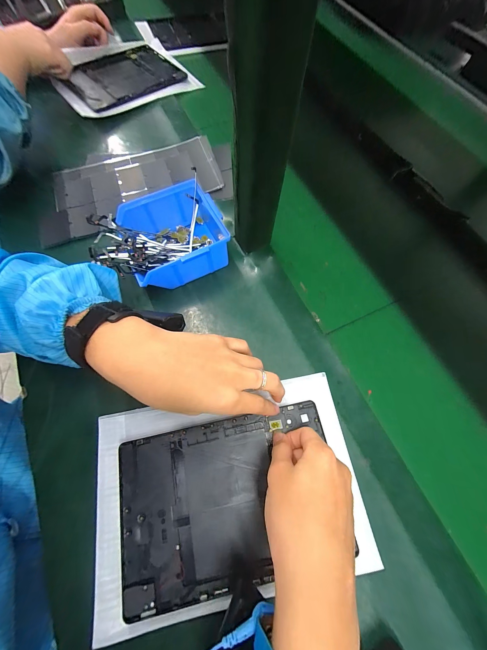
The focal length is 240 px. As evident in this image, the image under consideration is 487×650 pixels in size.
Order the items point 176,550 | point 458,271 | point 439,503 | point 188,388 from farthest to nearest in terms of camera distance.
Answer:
1. point 458,271
2. point 439,503
3. point 176,550
4. point 188,388

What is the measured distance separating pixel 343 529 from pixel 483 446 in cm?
27.0

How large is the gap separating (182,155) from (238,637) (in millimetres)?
621

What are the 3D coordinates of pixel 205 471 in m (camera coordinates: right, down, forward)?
(-0.043, 0.168, 0.274)

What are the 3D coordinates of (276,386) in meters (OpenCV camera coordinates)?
(0.035, 0.064, 0.248)

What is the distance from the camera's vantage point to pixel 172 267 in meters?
0.306

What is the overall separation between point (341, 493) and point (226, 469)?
131 mm

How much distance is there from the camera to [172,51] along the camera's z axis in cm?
57.2

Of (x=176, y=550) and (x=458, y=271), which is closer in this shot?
(x=176, y=550)

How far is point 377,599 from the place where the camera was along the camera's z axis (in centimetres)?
23.7

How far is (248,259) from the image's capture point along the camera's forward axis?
0.368 m

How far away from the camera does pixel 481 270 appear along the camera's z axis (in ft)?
1.346

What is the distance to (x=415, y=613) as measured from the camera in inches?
9.16

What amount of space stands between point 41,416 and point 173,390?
9.04 inches

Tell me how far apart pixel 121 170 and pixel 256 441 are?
0.507m

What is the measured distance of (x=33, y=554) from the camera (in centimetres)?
27.3

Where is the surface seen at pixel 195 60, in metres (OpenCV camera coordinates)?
(-0.119, -0.659, 0.593)

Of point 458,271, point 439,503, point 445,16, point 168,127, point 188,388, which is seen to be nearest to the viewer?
point 188,388

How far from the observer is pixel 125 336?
0.661 ft

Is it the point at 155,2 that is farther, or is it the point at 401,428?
the point at 155,2

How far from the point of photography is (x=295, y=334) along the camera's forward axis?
1.107 feet

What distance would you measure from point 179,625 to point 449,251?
63.7 centimetres

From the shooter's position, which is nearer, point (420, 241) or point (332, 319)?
point (332, 319)
